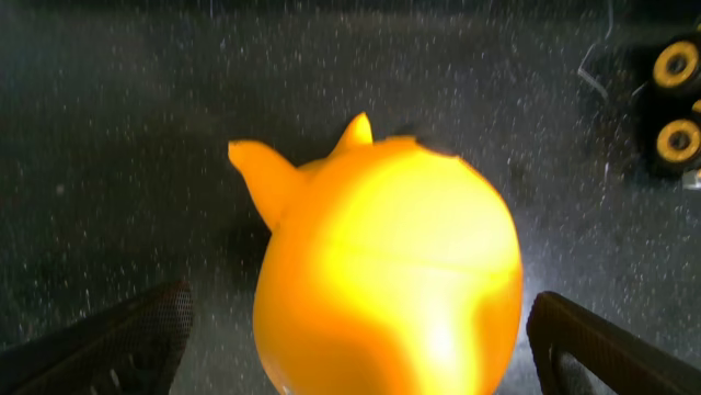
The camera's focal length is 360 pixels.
1. what depth is pixel column 147, row 361 at
Roughly 8.2 cm.
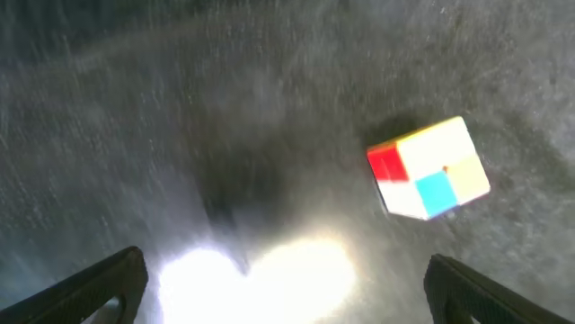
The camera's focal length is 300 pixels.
2. what depth is pixel column 193, row 14 at
Roughly 22.5 cm.
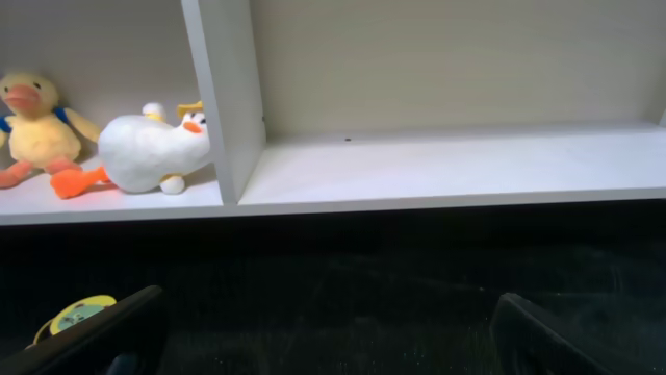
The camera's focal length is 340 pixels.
3. what depth is pixel column 237, row 154 at
Roughly 32.4 cm.
